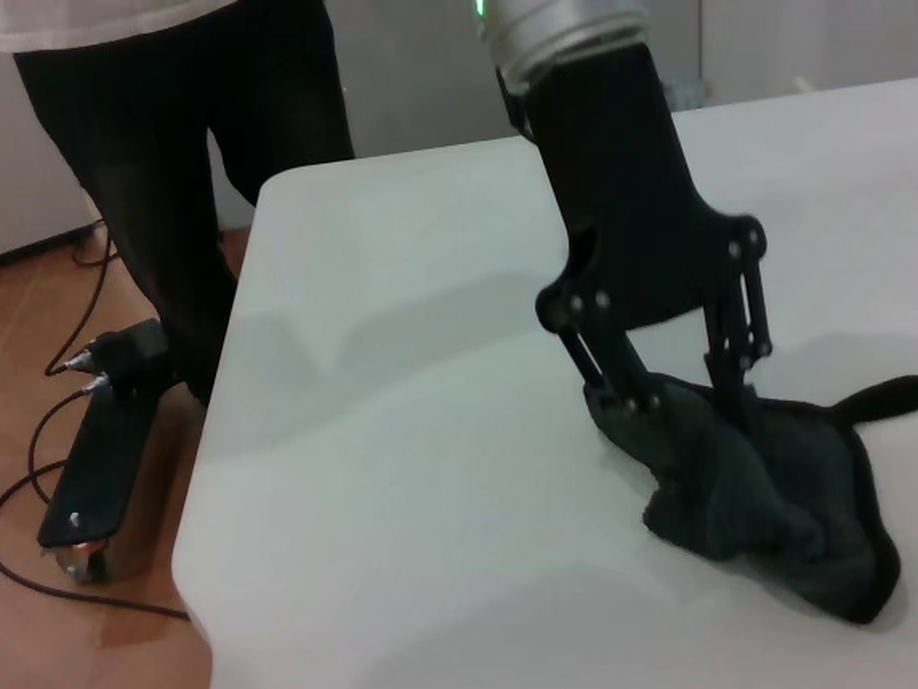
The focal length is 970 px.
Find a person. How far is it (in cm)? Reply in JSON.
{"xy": [173, 146], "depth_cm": 130.3}
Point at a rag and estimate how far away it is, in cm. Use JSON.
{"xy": [771, 487], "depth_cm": 34.8}
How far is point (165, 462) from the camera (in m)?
1.61
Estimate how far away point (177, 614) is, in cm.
134.8
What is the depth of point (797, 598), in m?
0.34
